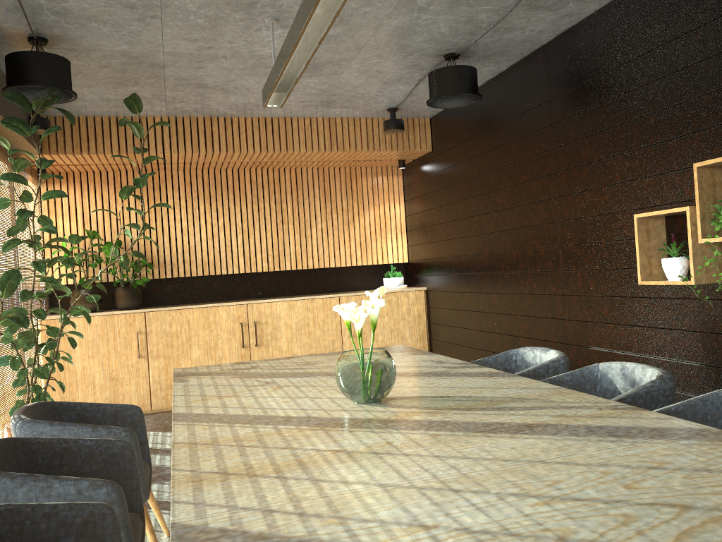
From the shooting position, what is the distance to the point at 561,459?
1939 mm

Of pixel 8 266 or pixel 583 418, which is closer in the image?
pixel 583 418

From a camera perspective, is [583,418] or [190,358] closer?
[583,418]

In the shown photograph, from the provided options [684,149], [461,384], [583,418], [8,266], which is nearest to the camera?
[583,418]

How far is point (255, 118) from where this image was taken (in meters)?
7.53

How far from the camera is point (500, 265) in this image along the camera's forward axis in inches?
262

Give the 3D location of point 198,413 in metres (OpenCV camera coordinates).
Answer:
(-0.78, 0.68, 2.99)

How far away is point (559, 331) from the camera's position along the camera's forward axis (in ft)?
18.8

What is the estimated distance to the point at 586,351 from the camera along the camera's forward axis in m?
5.35

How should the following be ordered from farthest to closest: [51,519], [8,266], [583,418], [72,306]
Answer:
[8,266] > [72,306] > [583,418] > [51,519]

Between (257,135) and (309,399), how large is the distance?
505 centimetres

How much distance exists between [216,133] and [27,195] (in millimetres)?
2381

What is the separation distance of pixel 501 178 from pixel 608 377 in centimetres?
334

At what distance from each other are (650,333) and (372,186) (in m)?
5.23

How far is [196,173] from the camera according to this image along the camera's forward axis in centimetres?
861

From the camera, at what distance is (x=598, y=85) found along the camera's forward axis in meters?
4.99

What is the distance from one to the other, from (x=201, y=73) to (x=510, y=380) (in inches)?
165

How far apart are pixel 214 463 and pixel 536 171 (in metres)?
4.62

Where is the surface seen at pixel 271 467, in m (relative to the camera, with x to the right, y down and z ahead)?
(-0.29, 0.65, 2.06)

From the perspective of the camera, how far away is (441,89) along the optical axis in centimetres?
562

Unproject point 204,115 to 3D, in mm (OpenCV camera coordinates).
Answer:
(-1833, -1816, 7304)

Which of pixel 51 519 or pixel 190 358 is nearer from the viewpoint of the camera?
pixel 51 519

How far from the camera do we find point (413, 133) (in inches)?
319
